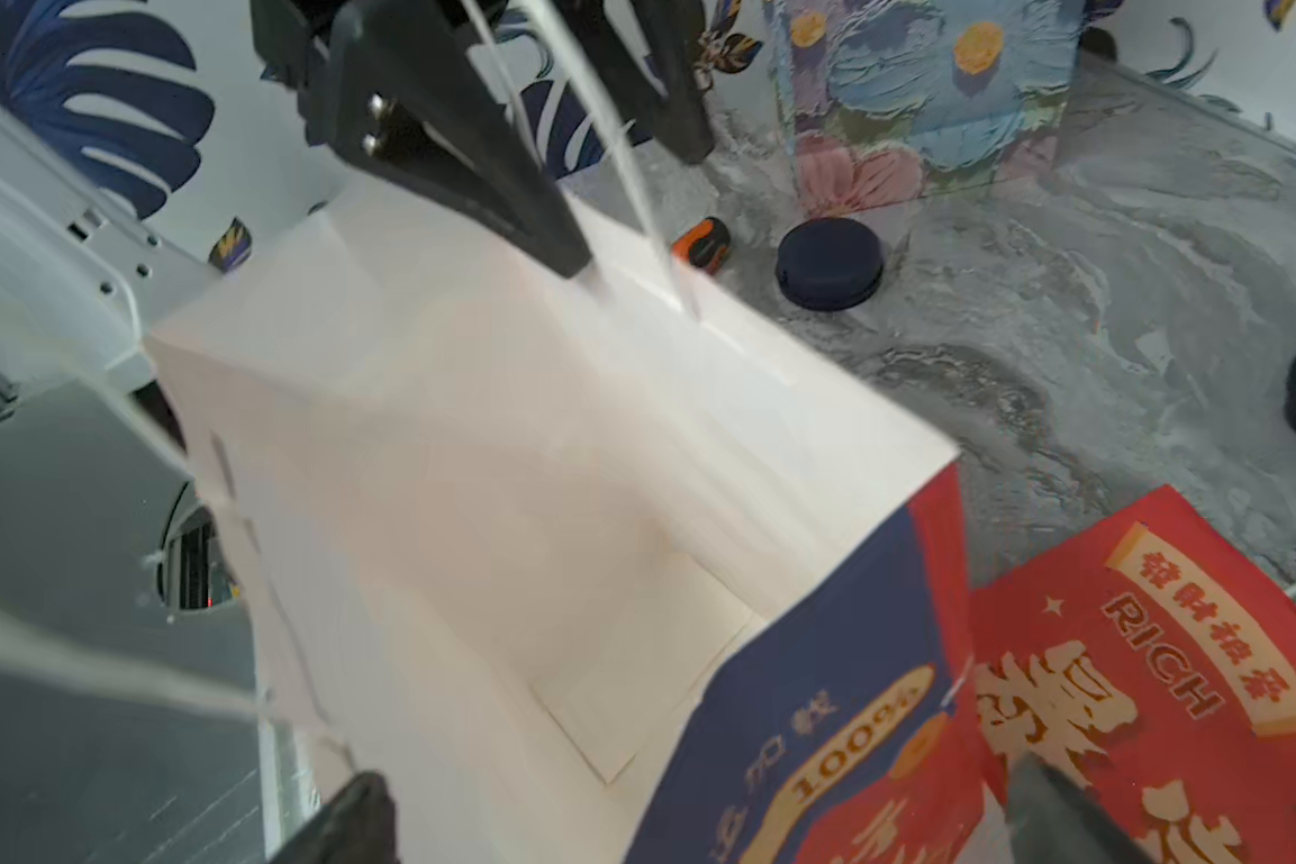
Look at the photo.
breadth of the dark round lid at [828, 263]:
8 centimeters
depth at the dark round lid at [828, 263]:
57 centimeters
